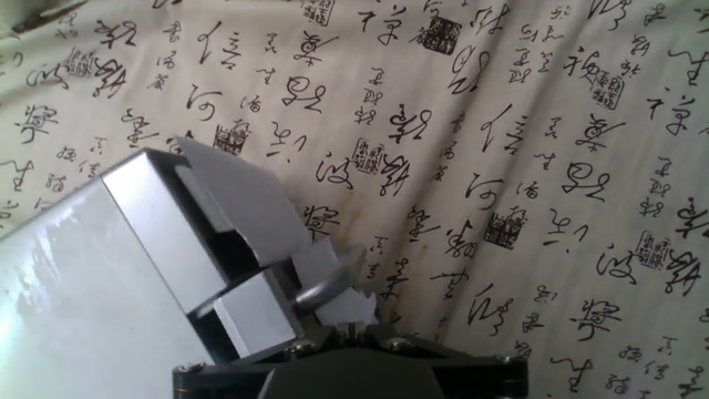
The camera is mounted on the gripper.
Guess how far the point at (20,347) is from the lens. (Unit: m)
It's roughly 0.234 m from the lens.

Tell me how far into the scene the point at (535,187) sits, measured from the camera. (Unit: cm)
Maybe 48.1 cm.

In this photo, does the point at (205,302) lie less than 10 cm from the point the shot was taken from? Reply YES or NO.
NO

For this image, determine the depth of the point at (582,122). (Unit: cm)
About 47.8 cm.

